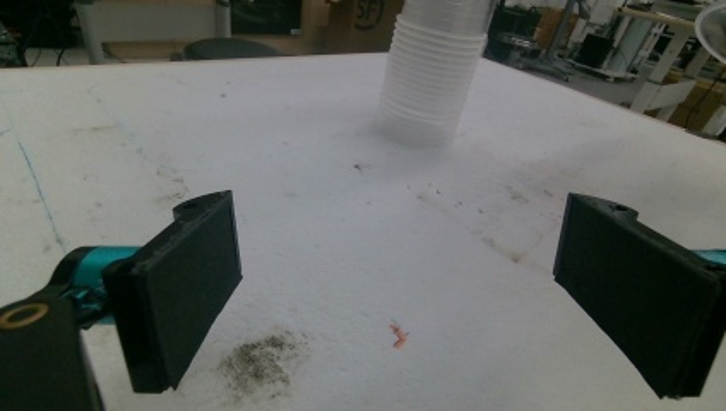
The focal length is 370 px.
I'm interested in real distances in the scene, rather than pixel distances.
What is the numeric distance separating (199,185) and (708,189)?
0.442 metres

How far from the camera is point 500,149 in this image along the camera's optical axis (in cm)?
34.1

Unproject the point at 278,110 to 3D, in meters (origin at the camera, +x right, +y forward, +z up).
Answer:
(-0.076, 0.331, 0.085)

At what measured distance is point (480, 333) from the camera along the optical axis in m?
0.162

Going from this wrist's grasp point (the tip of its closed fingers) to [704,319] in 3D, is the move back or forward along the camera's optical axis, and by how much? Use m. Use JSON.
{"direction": "back", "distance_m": 0.055}

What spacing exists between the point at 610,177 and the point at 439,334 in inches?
10.66

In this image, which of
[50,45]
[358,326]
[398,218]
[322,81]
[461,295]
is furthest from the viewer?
[50,45]

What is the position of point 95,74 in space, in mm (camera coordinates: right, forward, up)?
(-237, 326, 116)

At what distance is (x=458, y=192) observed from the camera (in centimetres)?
26.1

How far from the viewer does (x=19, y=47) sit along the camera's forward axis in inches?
45.87

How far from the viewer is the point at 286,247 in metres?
0.186

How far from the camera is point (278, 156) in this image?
10.26 inches

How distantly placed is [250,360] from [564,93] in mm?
614

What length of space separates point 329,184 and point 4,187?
6.66 inches

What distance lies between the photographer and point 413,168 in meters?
0.281

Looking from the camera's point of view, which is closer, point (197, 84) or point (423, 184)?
point (423, 184)

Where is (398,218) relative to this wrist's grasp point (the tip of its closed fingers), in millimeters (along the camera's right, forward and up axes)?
(11, 110, 0)

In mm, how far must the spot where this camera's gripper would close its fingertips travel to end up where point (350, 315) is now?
61

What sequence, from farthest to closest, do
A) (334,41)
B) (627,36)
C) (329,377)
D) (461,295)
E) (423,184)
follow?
1. (627,36)
2. (334,41)
3. (423,184)
4. (461,295)
5. (329,377)

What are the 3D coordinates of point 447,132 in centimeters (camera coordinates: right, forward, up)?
(7.1, 31.4, 6.2)

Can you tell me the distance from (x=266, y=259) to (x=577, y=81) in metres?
4.011

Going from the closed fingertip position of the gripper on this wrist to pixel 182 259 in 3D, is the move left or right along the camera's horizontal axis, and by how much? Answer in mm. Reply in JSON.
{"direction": "left", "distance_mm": 44}

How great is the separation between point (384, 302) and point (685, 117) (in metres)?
3.653

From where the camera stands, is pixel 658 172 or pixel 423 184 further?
pixel 658 172

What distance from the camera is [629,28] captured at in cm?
347.2

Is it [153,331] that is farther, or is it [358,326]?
[358,326]

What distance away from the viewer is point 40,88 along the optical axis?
0.284 m
